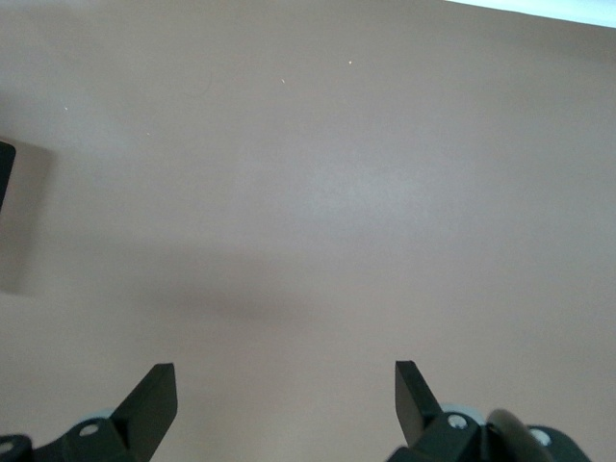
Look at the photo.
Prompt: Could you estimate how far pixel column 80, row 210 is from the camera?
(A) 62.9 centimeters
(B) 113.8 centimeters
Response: A

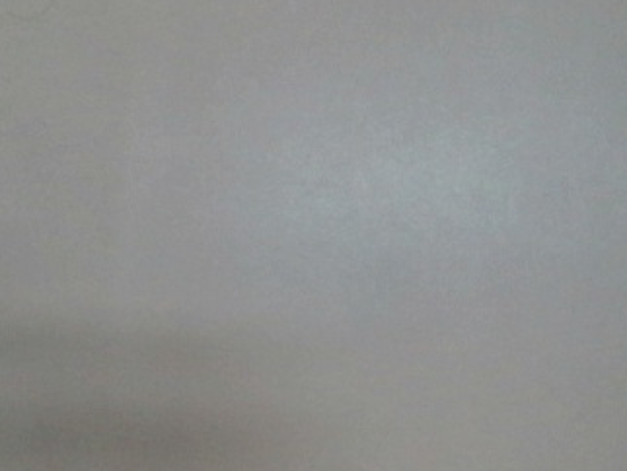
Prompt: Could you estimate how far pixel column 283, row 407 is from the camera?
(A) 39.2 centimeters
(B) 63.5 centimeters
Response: B

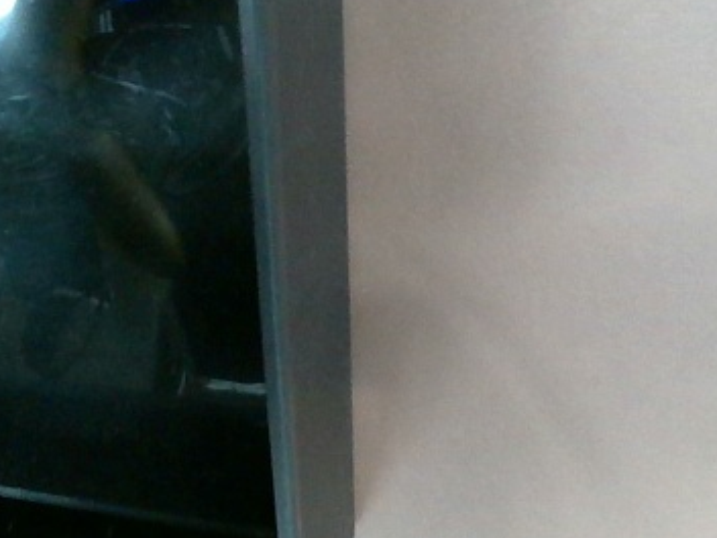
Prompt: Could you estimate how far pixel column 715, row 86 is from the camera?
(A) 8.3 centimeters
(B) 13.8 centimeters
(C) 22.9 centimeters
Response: C

